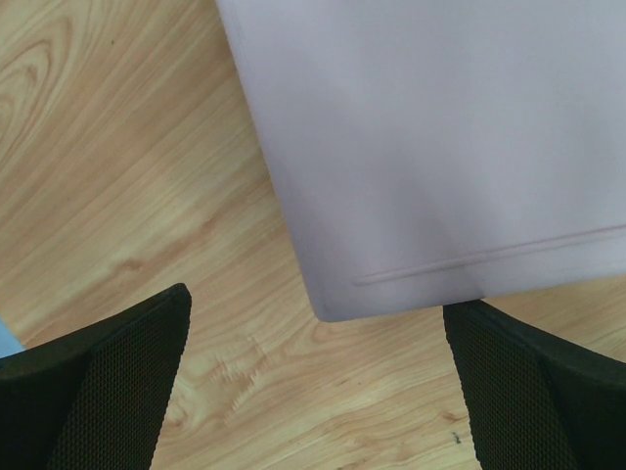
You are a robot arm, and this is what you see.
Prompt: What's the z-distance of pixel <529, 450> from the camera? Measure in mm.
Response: 87 mm

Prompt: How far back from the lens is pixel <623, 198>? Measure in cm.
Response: 10.4 cm

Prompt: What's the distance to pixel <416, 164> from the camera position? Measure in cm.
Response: 11.4 cm

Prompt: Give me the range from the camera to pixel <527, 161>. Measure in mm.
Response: 109 mm

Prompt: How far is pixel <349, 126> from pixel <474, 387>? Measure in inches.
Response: 3.2 in

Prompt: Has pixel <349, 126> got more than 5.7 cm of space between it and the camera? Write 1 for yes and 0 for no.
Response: 1

